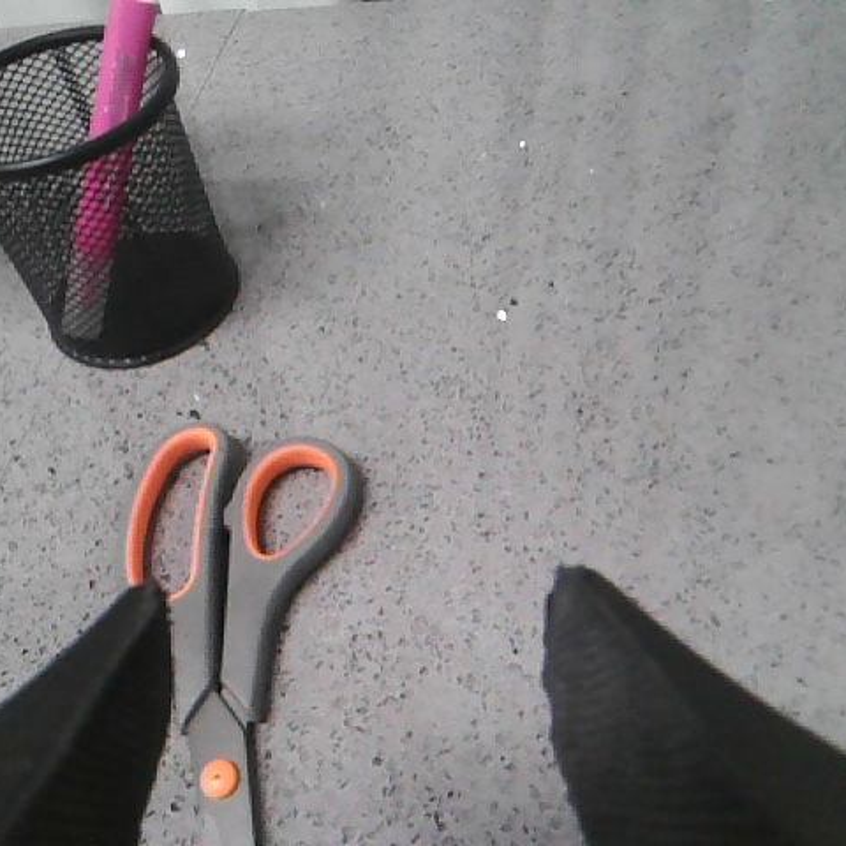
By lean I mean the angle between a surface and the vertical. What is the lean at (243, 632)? 86 deg
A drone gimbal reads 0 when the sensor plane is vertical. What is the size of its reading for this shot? 50 deg
